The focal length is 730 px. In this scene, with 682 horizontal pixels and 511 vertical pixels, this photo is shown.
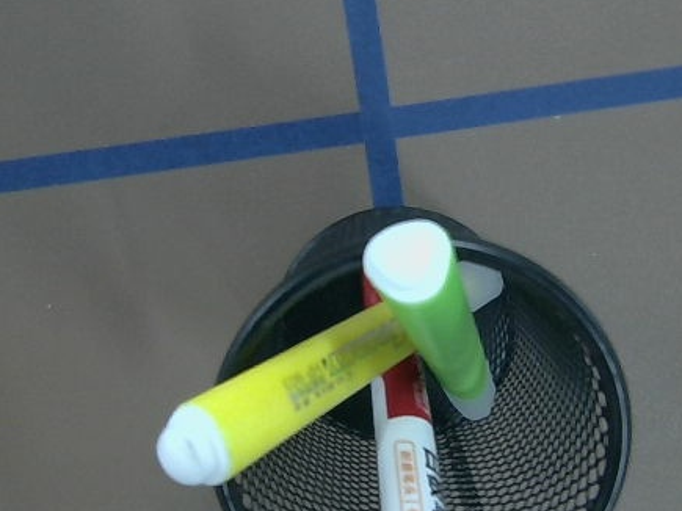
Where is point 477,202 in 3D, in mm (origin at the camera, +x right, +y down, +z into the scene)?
(45, -17, 238)

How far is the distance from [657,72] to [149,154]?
0.538 ft

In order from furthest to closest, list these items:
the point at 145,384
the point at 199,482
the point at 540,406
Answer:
the point at 145,384
the point at 540,406
the point at 199,482

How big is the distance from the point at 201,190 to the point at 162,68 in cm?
4.0

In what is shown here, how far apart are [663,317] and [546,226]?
52 millimetres

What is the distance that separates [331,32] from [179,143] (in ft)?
0.196

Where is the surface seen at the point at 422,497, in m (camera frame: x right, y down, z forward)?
(0.017, 0.050, 0.148)

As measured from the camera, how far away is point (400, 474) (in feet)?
0.498

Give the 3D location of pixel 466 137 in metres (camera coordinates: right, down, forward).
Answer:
(0.040, -0.038, 0.235)

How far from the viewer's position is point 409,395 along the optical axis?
167 mm

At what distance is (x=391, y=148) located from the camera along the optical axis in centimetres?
23.6

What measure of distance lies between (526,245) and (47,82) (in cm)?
16.2

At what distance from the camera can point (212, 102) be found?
236mm

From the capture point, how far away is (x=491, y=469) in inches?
7.98

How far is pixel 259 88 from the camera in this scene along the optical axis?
23.5 centimetres

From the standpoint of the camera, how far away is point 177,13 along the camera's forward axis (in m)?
0.232

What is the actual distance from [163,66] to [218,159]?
3.3cm

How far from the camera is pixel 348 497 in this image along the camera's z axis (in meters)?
0.204

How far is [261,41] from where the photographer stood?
233 mm

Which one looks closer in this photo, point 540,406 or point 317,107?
point 540,406

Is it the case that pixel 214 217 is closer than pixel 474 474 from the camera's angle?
No

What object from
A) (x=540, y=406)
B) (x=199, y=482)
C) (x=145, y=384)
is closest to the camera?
(x=199, y=482)

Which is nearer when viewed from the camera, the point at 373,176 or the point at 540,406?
the point at 540,406
